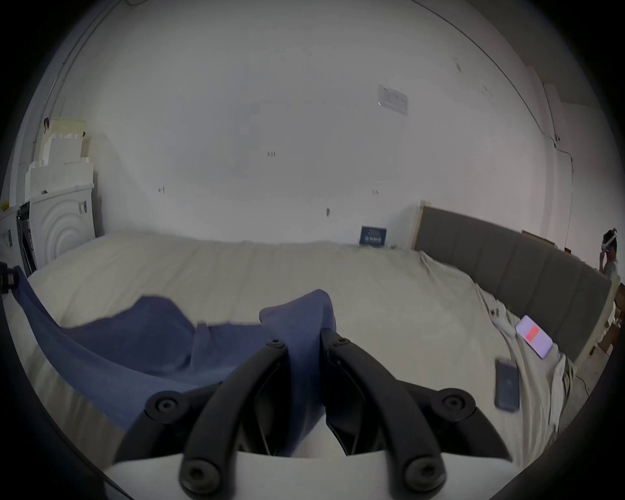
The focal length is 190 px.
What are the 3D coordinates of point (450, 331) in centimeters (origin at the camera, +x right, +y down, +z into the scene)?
(34.9, 20.7, 35.7)

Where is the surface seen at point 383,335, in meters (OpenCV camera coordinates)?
(0.155, 0.186, 0.360)

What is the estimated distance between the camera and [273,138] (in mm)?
825

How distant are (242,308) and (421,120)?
1414 millimetres

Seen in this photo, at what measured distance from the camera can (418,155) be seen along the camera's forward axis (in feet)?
3.191

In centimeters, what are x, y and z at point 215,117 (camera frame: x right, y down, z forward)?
(-50.7, -69.4, 72.4)

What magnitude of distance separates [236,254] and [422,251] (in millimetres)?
911

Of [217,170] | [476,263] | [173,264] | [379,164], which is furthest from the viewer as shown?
[379,164]

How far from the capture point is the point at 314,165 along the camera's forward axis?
90.8 cm

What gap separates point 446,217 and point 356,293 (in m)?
0.699

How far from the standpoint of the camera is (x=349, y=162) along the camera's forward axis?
0.931 meters

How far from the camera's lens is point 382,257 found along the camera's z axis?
834 mm

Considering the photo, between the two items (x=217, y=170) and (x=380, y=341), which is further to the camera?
(x=217, y=170)

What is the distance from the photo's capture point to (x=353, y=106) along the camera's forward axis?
0.824 meters

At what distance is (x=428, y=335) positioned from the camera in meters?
0.354

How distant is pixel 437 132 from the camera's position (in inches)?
36.76

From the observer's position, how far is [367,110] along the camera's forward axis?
0.841 meters

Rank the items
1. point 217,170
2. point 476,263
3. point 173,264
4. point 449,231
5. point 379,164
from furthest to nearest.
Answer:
1. point 379,164
2. point 217,170
3. point 449,231
4. point 476,263
5. point 173,264

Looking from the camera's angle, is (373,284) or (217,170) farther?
(217,170)

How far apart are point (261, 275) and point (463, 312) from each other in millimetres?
651

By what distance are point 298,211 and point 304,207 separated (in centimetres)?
4.2

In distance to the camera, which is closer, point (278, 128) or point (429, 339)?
point (429, 339)

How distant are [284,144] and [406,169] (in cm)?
74.3
